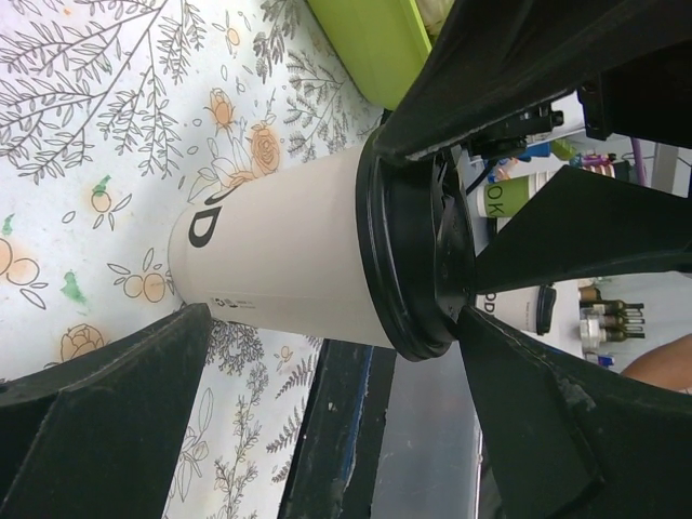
Which one is less deep in the scene, pixel (x=452, y=320) or pixel (x=482, y=302)?
A: pixel (x=452, y=320)
B: pixel (x=482, y=302)
=> A
Between pixel (x=521, y=287) and pixel (x=282, y=416), what's closest to the camera?
A: pixel (x=282, y=416)
B: pixel (x=521, y=287)
=> B
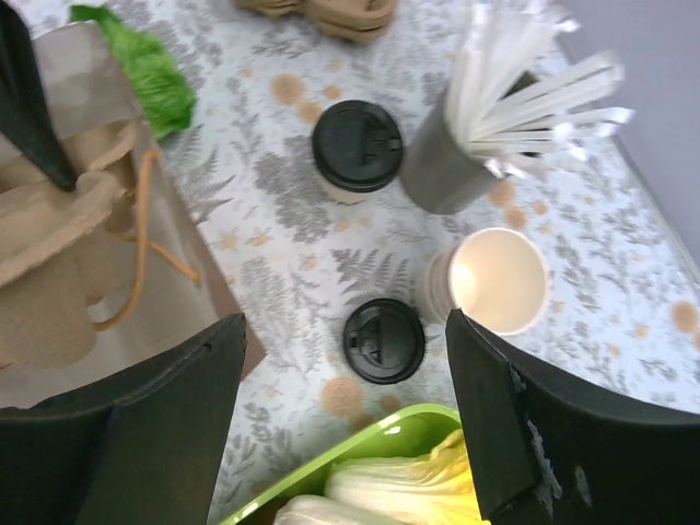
Which one is less deep in the scene, pixel (x=375, y=307) or pixel (x=492, y=243)?
A: pixel (x=492, y=243)
B: pixel (x=375, y=307)
=> A
Between pixel (x=366, y=358) and pixel (x=525, y=418), what's closest to the camera?
A: pixel (x=366, y=358)
B: pixel (x=525, y=418)
=> B
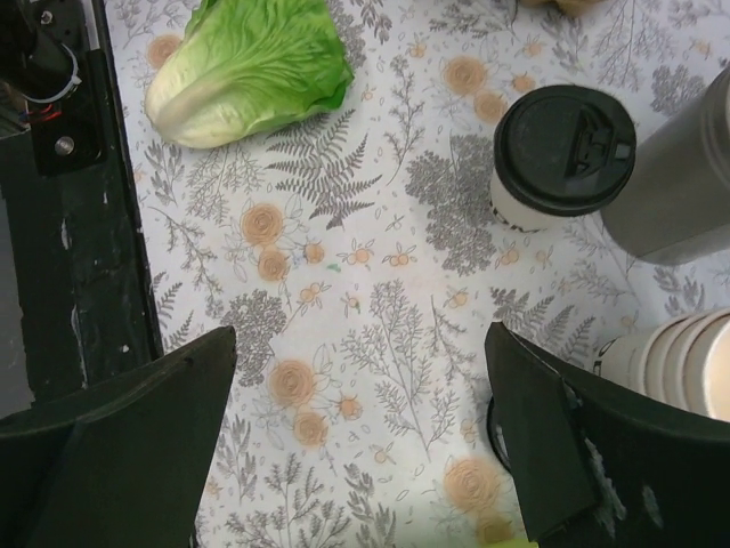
Which one is less deep in the scene, pixel (x=386, y=273) or pixel (x=107, y=528)?
A: pixel (x=386, y=273)
B: pixel (x=107, y=528)
=> B
Between pixel (x=330, y=37) and pixel (x=600, y=136), what's closest to the camera?
A: pixel (x=600, y=136)
B: pixel (x=330, y=37)
=> A
